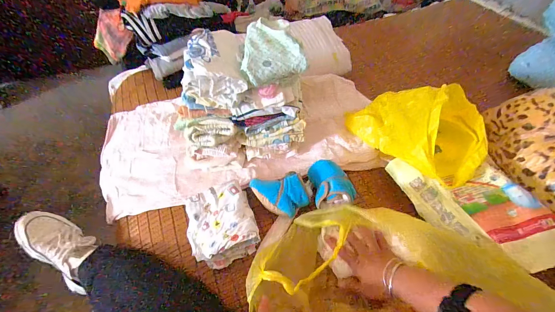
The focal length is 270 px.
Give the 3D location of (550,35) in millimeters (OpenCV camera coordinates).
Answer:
(884, -389, 885)

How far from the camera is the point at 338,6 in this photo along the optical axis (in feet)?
4.605

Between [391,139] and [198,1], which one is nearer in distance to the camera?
[391,139]

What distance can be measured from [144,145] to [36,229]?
31.7cm

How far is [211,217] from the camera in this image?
0.584 metres

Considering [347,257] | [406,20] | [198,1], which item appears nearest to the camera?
[347,257]

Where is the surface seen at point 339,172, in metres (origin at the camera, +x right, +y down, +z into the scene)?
(0.142, 0.038, 0.625)

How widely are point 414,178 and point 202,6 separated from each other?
0.848m

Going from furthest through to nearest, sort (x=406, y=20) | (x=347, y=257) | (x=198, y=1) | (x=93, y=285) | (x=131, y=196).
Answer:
(x=406, y=20) → (x=198, y=1) → (x=131, y=196) → (x=93, y=285) → (x=347, y=257)

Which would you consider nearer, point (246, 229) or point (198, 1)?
point (246, 229)

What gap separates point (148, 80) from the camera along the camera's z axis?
3.302 feet

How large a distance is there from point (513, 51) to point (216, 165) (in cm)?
115.9

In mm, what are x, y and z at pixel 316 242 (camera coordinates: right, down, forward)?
(82, 182, 572)

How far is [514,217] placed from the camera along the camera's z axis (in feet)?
1.733

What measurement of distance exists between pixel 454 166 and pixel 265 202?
0.421 m

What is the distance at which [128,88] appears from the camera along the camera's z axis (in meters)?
1.008

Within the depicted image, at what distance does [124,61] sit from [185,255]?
0.919 metres

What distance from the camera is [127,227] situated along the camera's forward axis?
0.685 metres

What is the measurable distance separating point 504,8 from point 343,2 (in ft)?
2.908

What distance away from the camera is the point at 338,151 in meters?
0.716

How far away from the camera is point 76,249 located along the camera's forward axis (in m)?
0.641

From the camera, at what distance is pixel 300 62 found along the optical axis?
0.542m

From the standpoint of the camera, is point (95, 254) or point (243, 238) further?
point (95, 254)
